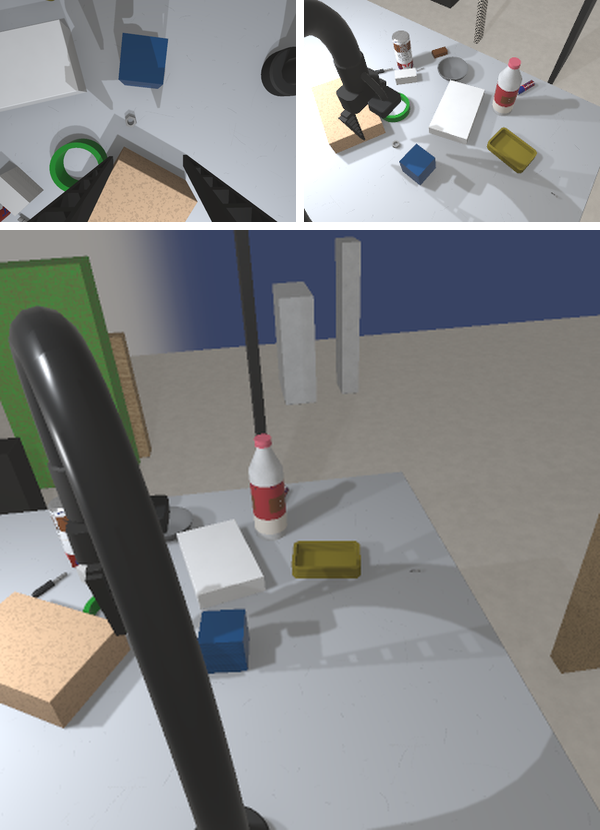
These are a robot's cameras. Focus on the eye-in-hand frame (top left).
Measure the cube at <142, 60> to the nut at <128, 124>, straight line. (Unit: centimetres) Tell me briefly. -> 11.8 cm
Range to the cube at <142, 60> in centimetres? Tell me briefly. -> It's roughly 18.0 cm from the lens.
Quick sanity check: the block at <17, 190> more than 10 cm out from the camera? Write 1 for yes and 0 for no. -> 1
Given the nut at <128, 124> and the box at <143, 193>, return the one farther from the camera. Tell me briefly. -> The nut is the more distant one.
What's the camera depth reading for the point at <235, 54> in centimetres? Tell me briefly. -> I'd estimate 24.8 cm.
